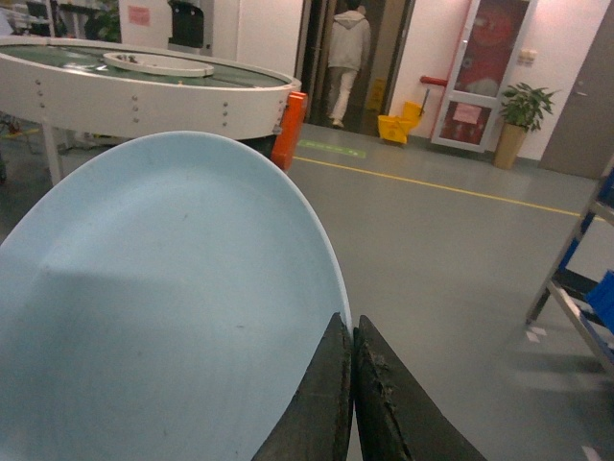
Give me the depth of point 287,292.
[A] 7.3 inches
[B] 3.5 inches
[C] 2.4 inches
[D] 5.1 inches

D

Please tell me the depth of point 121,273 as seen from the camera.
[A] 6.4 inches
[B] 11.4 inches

A

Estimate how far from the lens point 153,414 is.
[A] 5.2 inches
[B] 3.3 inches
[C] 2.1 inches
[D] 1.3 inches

A

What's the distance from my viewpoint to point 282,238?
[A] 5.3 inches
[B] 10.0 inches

A

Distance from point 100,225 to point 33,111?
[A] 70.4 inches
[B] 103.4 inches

A

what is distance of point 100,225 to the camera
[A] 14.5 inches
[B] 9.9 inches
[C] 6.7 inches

C

